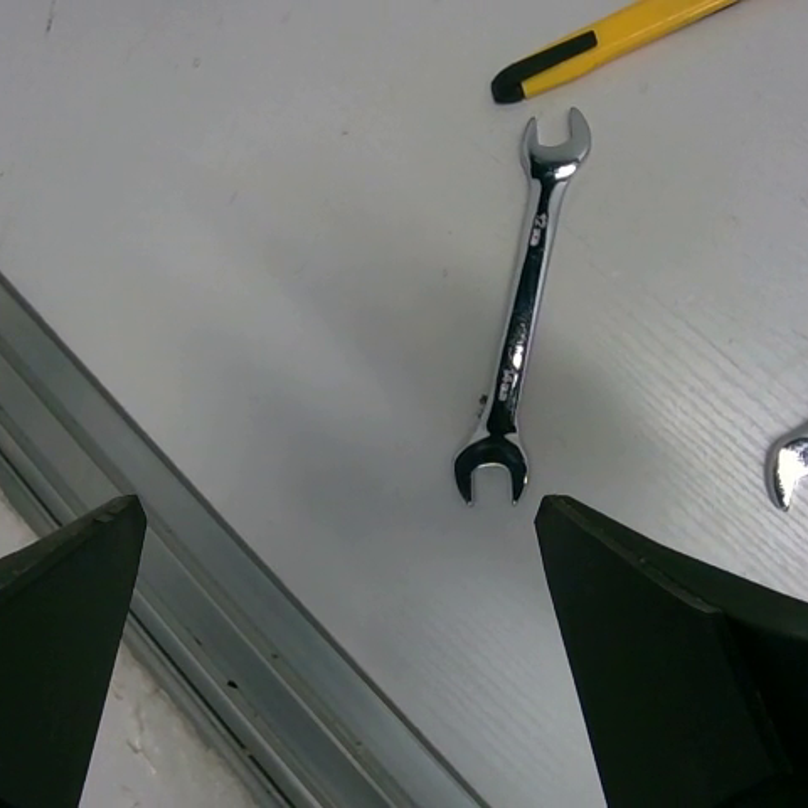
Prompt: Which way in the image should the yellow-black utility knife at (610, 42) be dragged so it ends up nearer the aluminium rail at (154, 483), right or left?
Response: left

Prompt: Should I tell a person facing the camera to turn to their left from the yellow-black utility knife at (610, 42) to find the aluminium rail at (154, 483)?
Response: no

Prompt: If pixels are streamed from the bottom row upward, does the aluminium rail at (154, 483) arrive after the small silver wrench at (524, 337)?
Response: no

